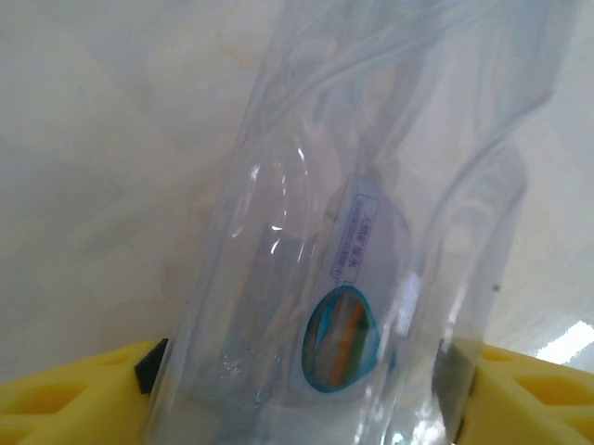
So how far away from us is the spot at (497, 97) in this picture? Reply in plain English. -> The photo places the spot at (497, 97) at a depth of 10.9 cm.
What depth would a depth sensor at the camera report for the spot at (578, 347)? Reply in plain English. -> The camera sees the spot at (578, 347) at a depth of 11.2 cm.
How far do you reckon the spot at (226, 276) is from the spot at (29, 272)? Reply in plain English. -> The distance of the spot at (226, 276) from the spot at (29, 272) is about 5.0 cm.
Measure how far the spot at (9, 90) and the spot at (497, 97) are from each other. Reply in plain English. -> The spot at (9, 90) and the spot at (497, 97) are 13.4 cm apart.
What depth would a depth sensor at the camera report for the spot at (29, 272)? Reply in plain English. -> Judging by eye, the spot at (29, 272) is 9.2 cm from the camera.
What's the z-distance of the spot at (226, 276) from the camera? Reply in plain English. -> In this image, the depth of the spot at (226, 276) is roughly 9.4 cm.
